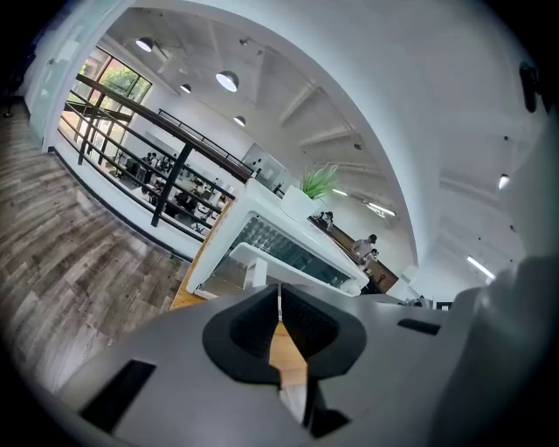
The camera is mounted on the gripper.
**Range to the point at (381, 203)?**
15.1 feet

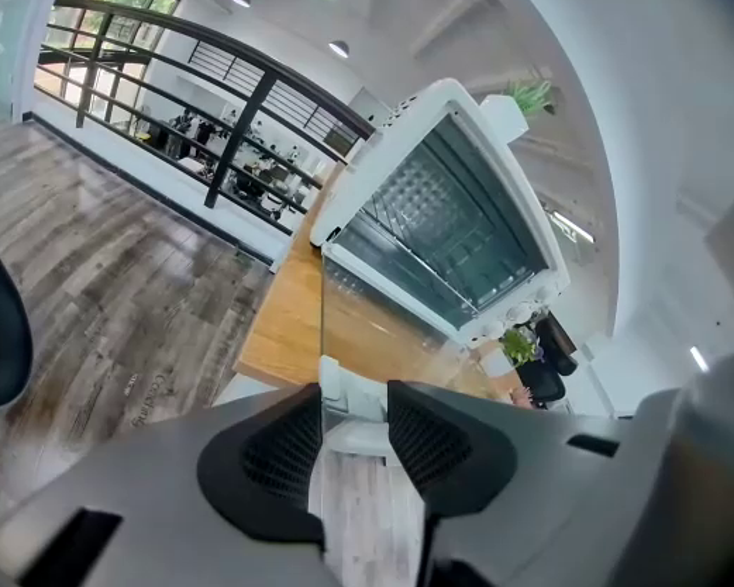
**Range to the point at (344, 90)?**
14.3 feet

